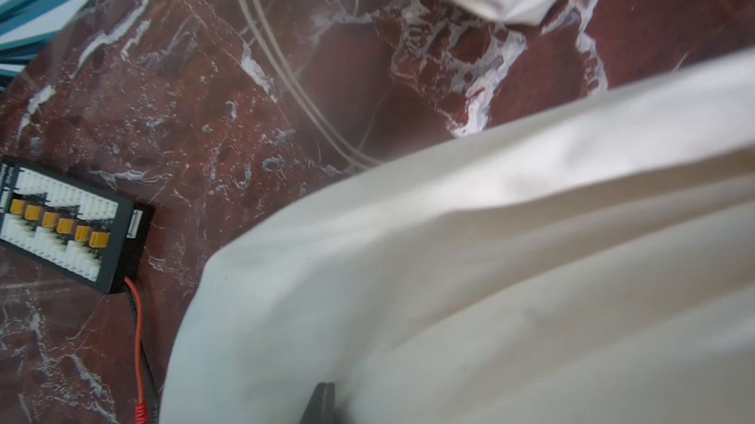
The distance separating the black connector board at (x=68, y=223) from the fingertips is 0.26 meters.
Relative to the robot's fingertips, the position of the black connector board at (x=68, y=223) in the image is higher.
